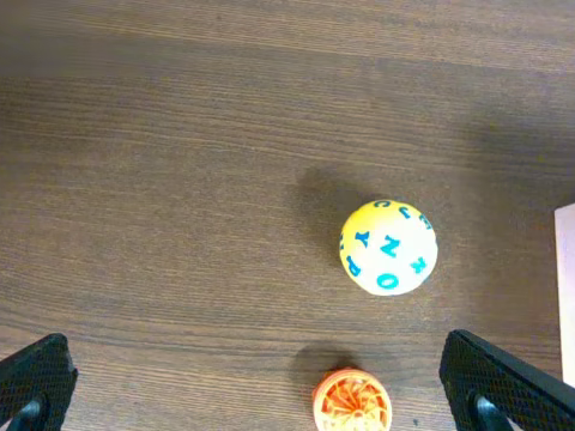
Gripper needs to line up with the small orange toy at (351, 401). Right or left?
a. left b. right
b
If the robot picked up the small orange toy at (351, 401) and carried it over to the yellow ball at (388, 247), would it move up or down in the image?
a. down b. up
b
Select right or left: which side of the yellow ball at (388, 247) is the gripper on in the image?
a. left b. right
a
